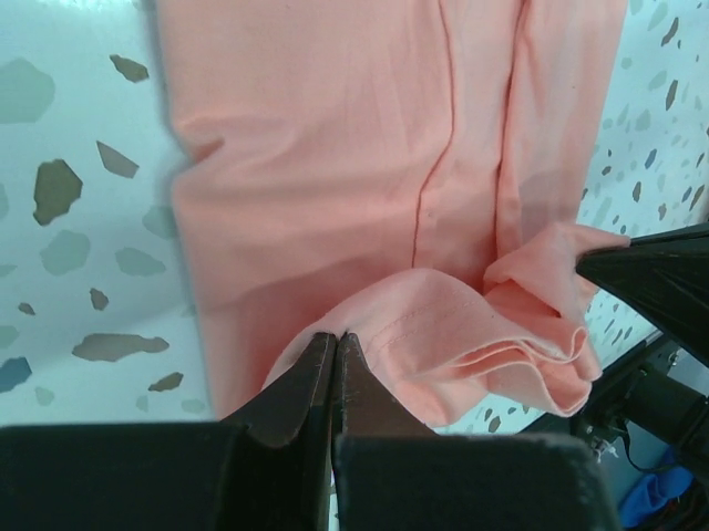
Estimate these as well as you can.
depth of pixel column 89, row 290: 5.7 in.
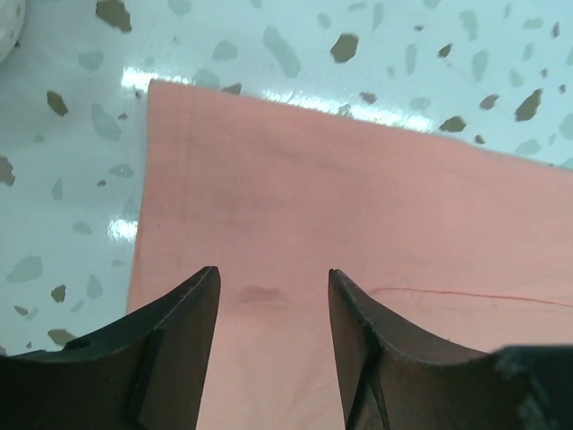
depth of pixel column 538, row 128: 9.8 in.
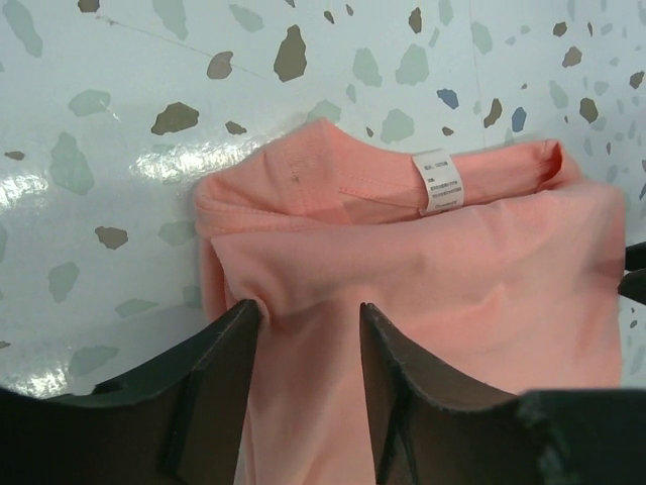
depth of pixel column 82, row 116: 5.6 in.
